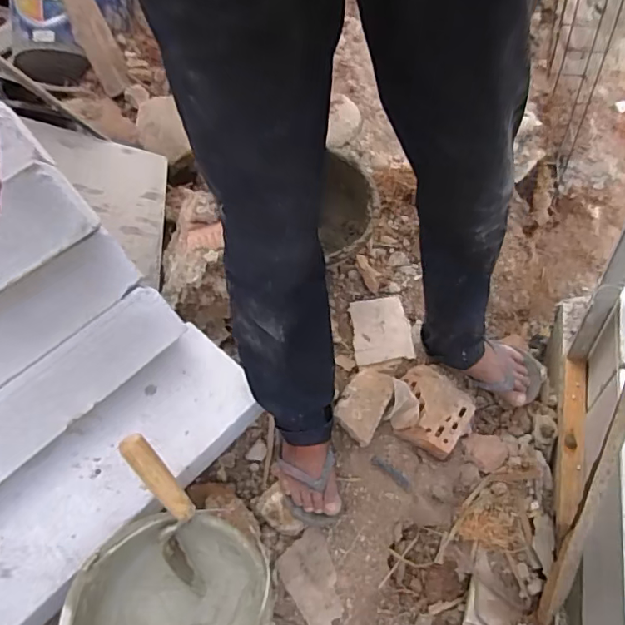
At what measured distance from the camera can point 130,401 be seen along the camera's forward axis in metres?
0.863

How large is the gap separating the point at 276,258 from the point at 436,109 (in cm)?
23.7

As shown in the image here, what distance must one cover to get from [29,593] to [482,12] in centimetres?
88.4

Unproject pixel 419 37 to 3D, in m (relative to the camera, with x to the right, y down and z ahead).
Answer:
(0.110, -0.270, 0.539)

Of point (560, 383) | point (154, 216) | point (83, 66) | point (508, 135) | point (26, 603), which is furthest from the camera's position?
point (83, 66)

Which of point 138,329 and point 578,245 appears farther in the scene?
point 578,245

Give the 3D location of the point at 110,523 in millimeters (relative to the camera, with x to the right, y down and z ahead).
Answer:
(-294, 314, 783)

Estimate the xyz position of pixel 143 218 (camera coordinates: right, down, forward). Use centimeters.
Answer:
(-33.3, -18.3, 113.2)

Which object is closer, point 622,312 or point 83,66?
point 622,312

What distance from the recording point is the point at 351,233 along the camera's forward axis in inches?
42.88

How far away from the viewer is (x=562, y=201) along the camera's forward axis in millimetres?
2031

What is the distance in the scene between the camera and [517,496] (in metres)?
0.895

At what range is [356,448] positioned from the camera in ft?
3.128

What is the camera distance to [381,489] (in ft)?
2.973

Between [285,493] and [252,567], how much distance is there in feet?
0.582

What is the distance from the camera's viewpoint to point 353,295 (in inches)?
43.94

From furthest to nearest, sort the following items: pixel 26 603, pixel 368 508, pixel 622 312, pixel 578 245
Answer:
1. pixel 578 245
2. pixel 368 508
3. pixel 622 312
4. pixel 26 603

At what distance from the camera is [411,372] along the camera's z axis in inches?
39.36

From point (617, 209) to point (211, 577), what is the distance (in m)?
2.045

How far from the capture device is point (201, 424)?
85.5cm

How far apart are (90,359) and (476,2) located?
66.6 cm

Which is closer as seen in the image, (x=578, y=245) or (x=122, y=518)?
(x=122, y=518)

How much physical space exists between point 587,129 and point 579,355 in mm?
1613
